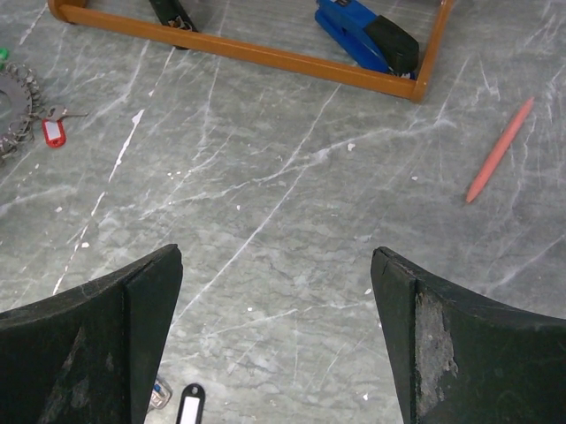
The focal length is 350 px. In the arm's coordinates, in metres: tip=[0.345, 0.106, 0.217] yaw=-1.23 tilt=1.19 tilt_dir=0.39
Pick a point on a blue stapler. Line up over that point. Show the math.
Blue stapler: at (367, 35)
Going straight down, the gripper lands at: (311, 288)
Offset right in the picture ~ 0.067 m
Offset up in the picture ~ 0.258 m
Picture right, in the arm's axes = (cos(yaw), sin(yaw)) = (cos(-1.23), sin(-1.23)) = (0.334, -0.942)
Picture up, in the arm's axes = (-sin(yaw), cos(yaw)) = (0.942, 0.334)
Move = offset right * picture right + offset up * picture up = 0.067 * (0.334, -0.942) + 0.258 * (0.942, 0.334) = (0.265, 0.023) m
Goal = tip + move = (0.345, 0.106) + (0.265, 0.023) = (0.610, 0.129) m
Distance to move = sqrt(0.265**2 + 0.023**2) = 0.266 m
Already lined up (within 0.02 m)? 0.266 >= 0.02, so no
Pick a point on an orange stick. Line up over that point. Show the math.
Orange stick: at (500, 150)
Going straight down, the gripper lands at: (311, 288)
Offset right in the picture ~ 0.200 m
Offset up in the picture ~ 0.138 m
Picture right, in the arm's axes = (cos(yaw), sin(yaw)) = (cos(-1.23), sin(-1.23)) = (0.334, -0.942)
Picture up, in the arm's axes = (-sin(yaw), cos(yaw)) = (0.942, 0.334)
Move = offset right * picture right + offset up * picture up = 0.200 * (0.334, -0.942) + 0.138 * (0.942, 0.334) = (0.197, -0.142) m
Goal = tip + move = (0.345, 0.106) + (0.197, -0.142) = (0.542, -0.036) m
Distance to move = sqrt(0.197**2 + (-0.142)**2) = 0.243 m
Already lined up (within 0.02 m)? 0.243 >= 0.02, so no
